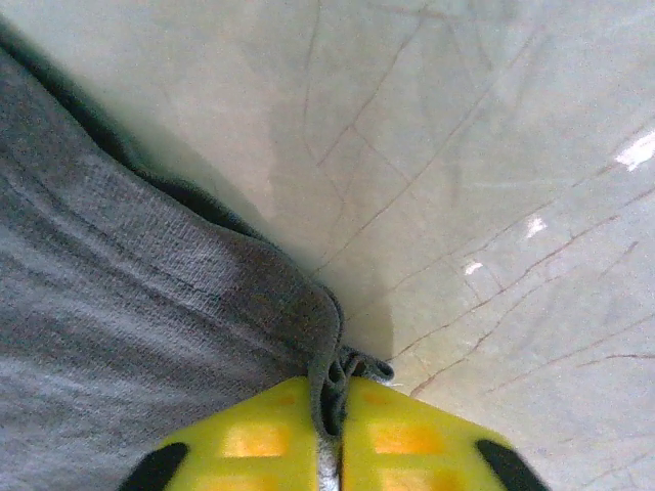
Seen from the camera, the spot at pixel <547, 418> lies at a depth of 9.1 cm.
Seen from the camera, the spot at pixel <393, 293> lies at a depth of 7.9 cm.
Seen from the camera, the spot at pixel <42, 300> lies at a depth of 9.3 cm.
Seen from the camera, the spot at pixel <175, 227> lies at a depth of 7.7 cm.
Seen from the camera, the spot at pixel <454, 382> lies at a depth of 8.9 cm.
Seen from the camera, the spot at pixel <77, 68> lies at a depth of 6.5 cm.
